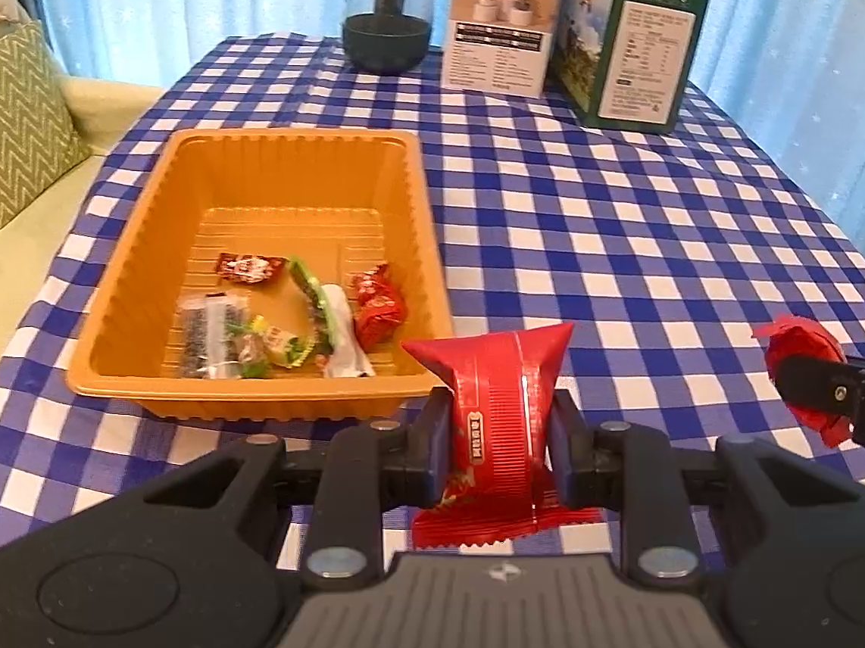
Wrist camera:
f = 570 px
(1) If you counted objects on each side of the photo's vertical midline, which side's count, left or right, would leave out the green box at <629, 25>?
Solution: left
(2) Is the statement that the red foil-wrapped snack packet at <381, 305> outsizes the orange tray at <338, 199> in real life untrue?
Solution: yes
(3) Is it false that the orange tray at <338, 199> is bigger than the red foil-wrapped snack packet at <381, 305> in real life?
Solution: no
